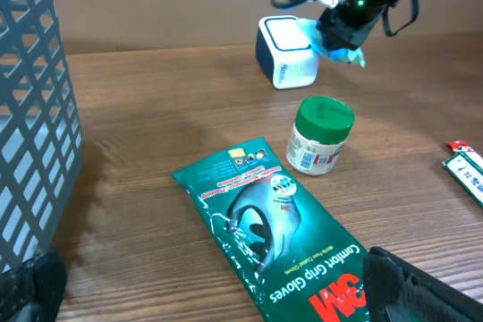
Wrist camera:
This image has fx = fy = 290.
Relative to the gripper's current aim, how far over and up or down is the grey basket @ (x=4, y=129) in cm? No need to be exact. Return JSON. Count right and down as positive.

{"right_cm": -14, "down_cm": -1}

By how much should the gripper move forward to bring its tips level with the grey basket in cm? No need to be exact. Return JSON.

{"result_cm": 11}

